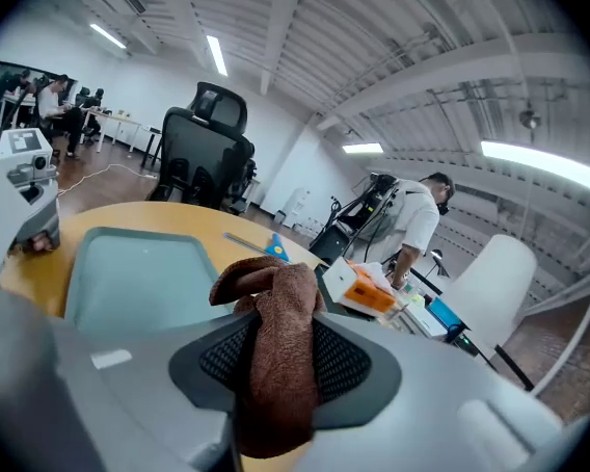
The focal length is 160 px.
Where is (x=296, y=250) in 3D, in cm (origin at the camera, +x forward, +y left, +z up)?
(69.2, -0.7, -6.2)

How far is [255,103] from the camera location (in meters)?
3.194

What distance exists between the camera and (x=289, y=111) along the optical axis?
3.451 metres

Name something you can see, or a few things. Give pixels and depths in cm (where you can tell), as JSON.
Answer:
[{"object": "tray", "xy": [136, 277]}, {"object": "cloth", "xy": [275, 360], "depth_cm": 7.1}]

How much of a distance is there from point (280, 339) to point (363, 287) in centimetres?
26.6

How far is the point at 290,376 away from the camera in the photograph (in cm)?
6.5

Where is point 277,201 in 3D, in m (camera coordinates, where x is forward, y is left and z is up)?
(4.226, 0.468, 0.957)

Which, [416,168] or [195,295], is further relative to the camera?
[416,168]

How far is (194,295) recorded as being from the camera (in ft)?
0.750

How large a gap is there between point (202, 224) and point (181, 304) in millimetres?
305

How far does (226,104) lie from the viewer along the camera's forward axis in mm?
539

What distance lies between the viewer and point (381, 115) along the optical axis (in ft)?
7.411

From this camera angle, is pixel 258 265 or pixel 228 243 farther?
pixel 228 243

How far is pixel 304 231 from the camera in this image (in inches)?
187.19

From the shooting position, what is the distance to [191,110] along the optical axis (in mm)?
537

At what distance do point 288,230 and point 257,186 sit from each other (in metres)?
1.408

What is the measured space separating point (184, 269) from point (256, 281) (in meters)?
0.230

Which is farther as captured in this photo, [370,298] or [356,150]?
[356,150]
